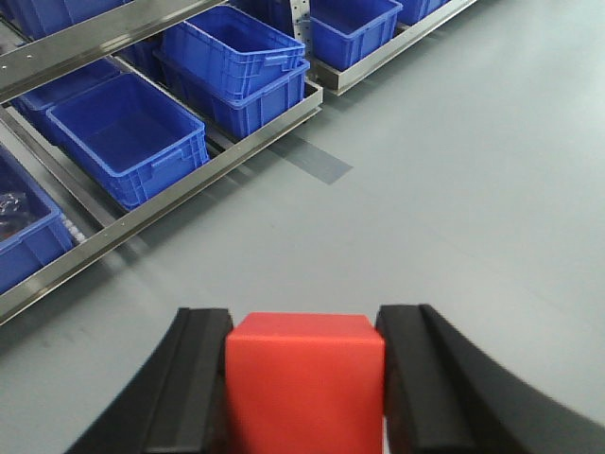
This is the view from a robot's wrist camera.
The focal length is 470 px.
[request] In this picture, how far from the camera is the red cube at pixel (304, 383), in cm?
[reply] 10.1cm
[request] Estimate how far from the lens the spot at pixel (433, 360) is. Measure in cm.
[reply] 9.6cm
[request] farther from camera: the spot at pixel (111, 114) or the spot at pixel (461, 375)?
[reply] The spot at pixel (111, 114)
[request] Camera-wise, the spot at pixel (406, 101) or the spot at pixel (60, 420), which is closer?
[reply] The spot at pixel (60, 420)
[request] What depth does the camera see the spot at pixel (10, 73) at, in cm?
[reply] 110.1cm
